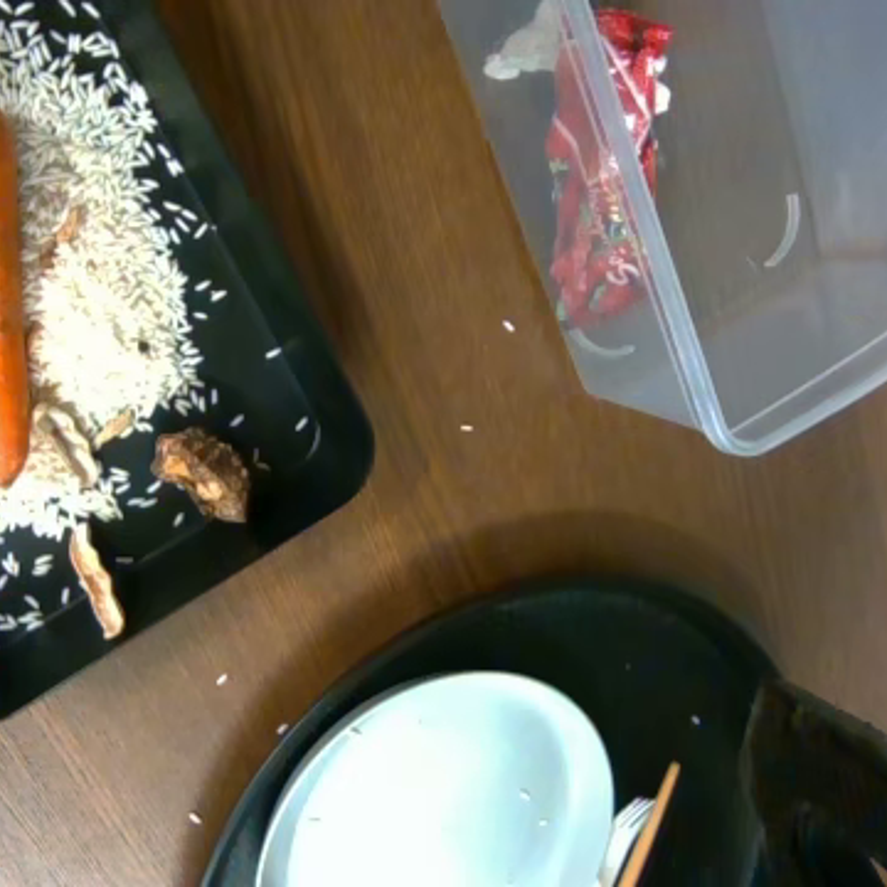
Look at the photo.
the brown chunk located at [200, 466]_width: 2.4 cm
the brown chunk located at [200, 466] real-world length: 4.1 cm
